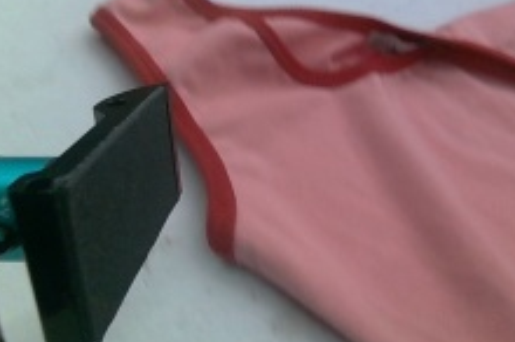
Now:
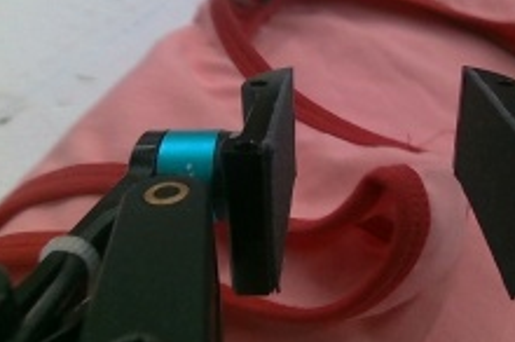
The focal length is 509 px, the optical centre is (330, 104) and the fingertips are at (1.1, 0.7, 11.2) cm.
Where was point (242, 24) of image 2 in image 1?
[388, 68]
